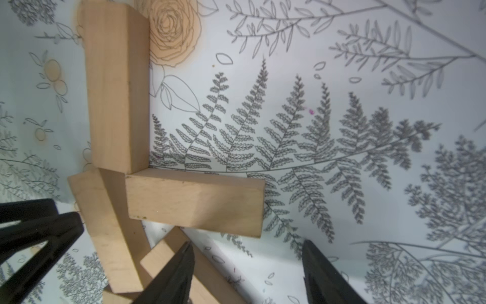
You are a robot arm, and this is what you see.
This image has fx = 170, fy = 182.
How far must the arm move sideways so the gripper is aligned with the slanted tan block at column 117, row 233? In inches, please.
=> Approximately 3.0 in left.
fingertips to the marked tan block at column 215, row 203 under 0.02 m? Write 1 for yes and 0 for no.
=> 0
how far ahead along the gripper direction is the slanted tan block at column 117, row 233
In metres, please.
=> The slanted tan block at column 117, row 233 is 0.006 m ahead.
